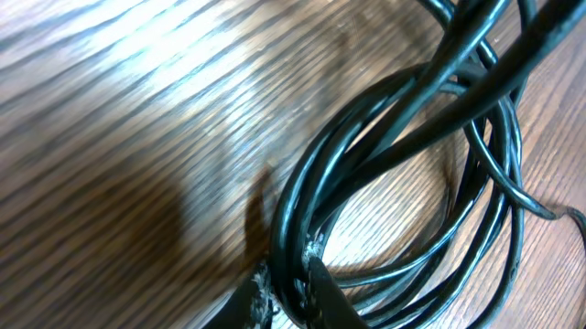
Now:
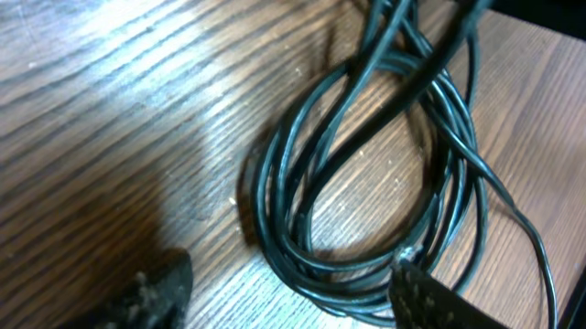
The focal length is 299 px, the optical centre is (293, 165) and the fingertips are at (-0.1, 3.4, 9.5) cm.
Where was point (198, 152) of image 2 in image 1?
[239, 108]
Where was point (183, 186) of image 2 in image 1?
[223, 145]
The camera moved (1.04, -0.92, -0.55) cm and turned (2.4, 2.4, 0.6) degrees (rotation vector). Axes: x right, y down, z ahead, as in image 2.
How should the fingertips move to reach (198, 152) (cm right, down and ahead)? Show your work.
Same point in image 1: (239, 108)
Lens distortion: small
Corrected for the turn = (239, 108) rotated by (-2.4, -2.4, -0.6) degrees = (226, 121)
Shift in y = 121 - 152 = -31 px
Pixels from centre = 121 - 165 = -44 px
Depth = (focal length * move down - pixels from centre * move ahead) / shift = (299 * (-0.92) - (-44) * (-0.55)) / (-31) = (-275.08 - 24.2) / (-31) = -299.28 / (-31) = 9.7 cm
Right of the camera = (x - centre x) * depth / focal length = (198 - 293) * 9.7 / 299 = -3.1 cm
Down from the camera = (y - centre y) * depth / focal length = (152 - 165) * 9.7 / 299 = -0.4 cm
From the fingertips = (right, down, depth) - fingertips = (-3.1, -0.4, 9.7) - (-0.1, 3.4, 9.5) = (-3.0, -3.8, 0.2) cm
If I closed now, would that point be between the fingertips? no
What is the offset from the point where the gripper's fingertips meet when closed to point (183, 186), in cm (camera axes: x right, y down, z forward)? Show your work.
Same point in image 1: (223, 145)
Lens distortion: small
Corrected for the turn = (223, 145) rotated by (-2.4, -2.4, -0.6) degrees = (210, 158)
Shift in y = 158 - 186 = -28 px
Pixels from centre = 158 - 165 = -7 px
Depth = (focal length * move down - pixels from centre * move ahead) / shift = (299 * (-0.92) - (-7) * (-0.55)) / (-28) = (-275.08 - 3.85) / (-28) = -278.93 / (-28) = 10.0 cm
Right of the camera = (x - centre x) * depth / focal length = (183 - 293) * 10.0 / 299 = -3.7 cm
Down from the camera = (y - centre y) * depth / focal length = (186 - 165) * 10.0 / 299 = 0.7 cm
From the fingertips = (right, down, depth) - fingertips = (-3.7, 0.7, 10.0) - (-0.1, 3.4, 9.5) = (-3.6, -2.7, 0.5) cm
If I closed now, would that point be between the fingertips? no
